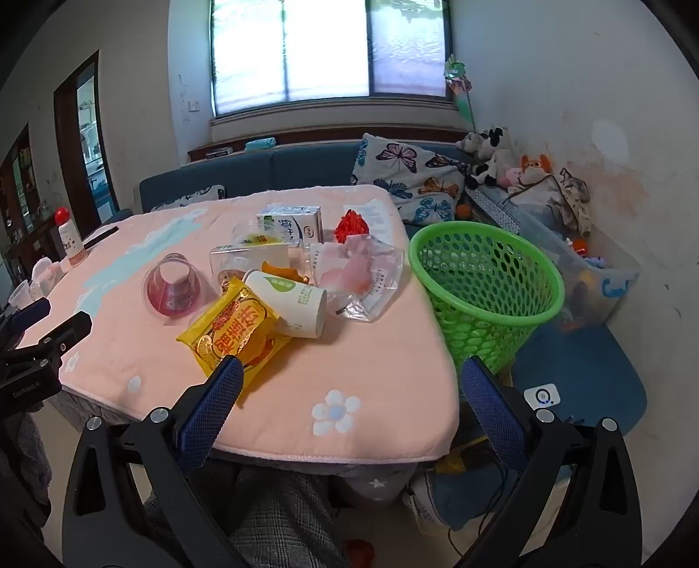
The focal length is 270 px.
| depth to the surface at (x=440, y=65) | 160.1 cm |
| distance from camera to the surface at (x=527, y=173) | 94.0 cm |
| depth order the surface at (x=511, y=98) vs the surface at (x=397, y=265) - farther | The surface at (x=511, y=98) |
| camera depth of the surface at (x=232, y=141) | 155.5 cm |
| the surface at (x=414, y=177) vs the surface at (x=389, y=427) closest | The surface at (x=389, y=427) |
